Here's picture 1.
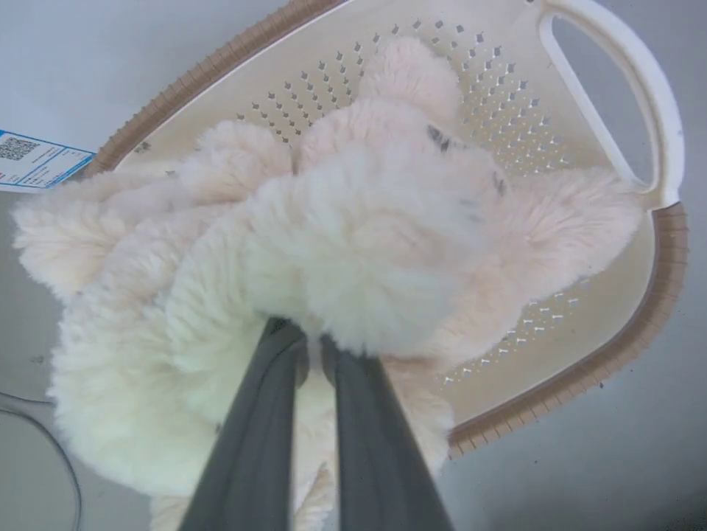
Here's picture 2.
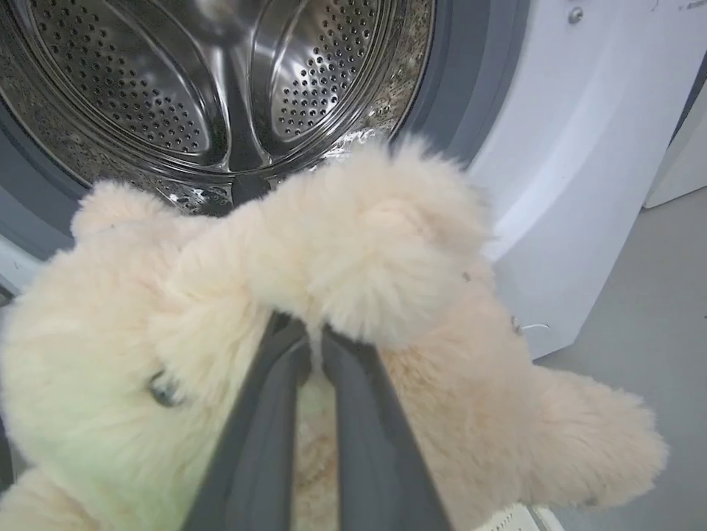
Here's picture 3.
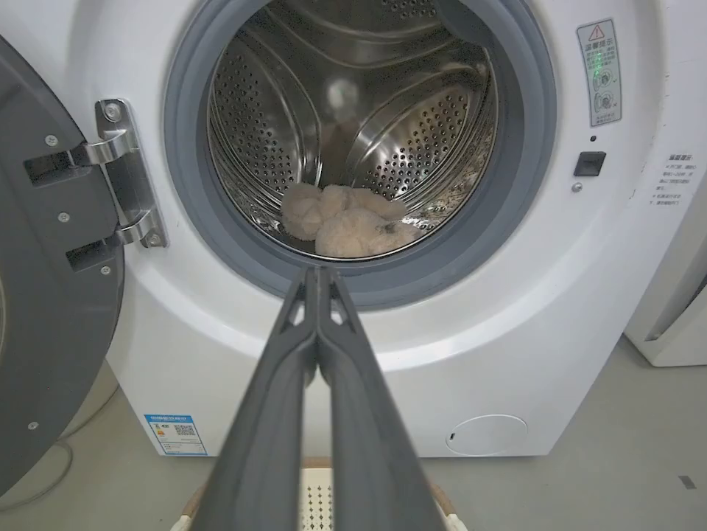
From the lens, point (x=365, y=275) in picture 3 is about 44.3 centimeters away.
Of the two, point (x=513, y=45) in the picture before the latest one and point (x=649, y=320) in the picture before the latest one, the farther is point (x=649, y=320) in the picture before the latest one.
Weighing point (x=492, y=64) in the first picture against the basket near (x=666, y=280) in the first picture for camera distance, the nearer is the basket near (x=666, y=280) in the first picture.
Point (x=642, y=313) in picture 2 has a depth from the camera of 57.3 centimeters.
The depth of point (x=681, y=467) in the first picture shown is 32.3 centimeters.
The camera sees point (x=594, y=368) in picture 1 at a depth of 18.5 centimeters.
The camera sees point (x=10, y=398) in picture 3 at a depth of 27.0 centimeters.
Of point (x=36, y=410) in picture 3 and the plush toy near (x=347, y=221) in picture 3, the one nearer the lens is point (x=36, y=410) in picture 3.
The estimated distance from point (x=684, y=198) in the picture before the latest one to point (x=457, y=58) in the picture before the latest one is 72.0 centimeters.
